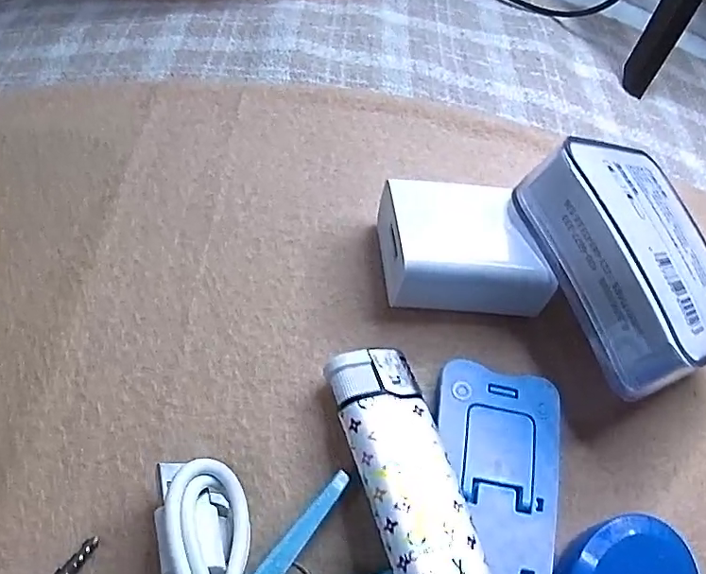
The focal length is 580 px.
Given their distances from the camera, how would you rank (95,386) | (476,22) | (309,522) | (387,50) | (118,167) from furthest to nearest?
(476,22)
(387,50)
(118,167)
(95,386)
(309,522)

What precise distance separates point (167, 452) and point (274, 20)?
199 mm

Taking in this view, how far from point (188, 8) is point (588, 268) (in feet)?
0.694

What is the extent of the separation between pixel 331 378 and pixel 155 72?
0.155 meters

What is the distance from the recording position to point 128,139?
0.198 m

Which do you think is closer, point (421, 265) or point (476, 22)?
point (421, 265)

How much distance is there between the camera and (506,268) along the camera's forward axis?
15.8cm

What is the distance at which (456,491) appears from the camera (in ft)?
0.427

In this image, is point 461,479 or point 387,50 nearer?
point 461,479

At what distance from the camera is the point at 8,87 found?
216 mm

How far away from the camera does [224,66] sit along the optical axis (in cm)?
22.8

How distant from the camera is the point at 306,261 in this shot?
0.176 m

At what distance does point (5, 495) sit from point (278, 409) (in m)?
0.078

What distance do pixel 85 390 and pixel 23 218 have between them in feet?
0.235

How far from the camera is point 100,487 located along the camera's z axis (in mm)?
133

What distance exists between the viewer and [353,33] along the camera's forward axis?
24.9 cm

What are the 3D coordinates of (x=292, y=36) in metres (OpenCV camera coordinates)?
(-0.019, -0.111, 0.240)

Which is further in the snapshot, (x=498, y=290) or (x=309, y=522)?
(x=498, y=290)

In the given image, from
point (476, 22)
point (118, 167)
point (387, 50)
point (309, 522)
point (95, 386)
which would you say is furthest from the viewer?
point (476, 22)

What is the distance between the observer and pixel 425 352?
165mm

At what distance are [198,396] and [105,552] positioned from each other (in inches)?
1.90

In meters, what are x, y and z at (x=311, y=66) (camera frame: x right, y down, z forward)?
(-0.012, -0.092, 0.231)

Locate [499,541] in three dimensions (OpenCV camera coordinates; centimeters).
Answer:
(3.9, 6.0, 13.3)
